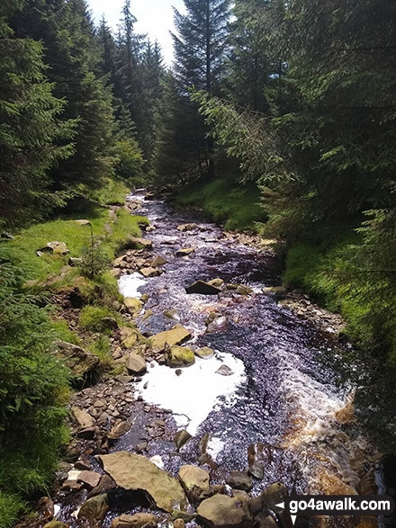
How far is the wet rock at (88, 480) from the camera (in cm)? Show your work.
Endpoints: (79, 474), (98, 483)
Actual span ≈ 30.8 cm
Span in pixels = sqrt((98 - 79)^2 + (483 - 474)^2) = 21 px
Focal length ≈ 300 px
Distance = focal length * actual span / span in pixels = 300 * 30.8 / 21 = 440.0 cm
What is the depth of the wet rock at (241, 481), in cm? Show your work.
Endpoints: (225, 481), (252, 481)
Actual span ≈ 39.0 cm
Span in pixels = 252 - 225 = 27 px
Distance = focal length * actual span / span in pixels = 300 * 39.0 / 27 = 433.3 cm
